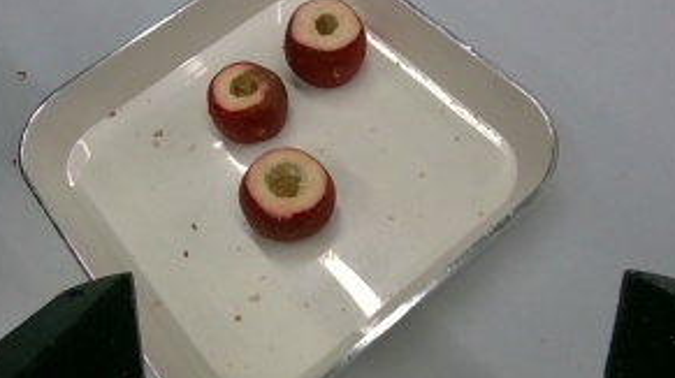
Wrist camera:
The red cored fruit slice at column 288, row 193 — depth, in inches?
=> Around 6.4 in
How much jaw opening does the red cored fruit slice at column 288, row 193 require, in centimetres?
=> Around 3.0 cm
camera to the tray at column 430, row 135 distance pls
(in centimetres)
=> Around 18.4 cm
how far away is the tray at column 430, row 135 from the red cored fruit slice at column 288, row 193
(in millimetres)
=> Around 59 mm
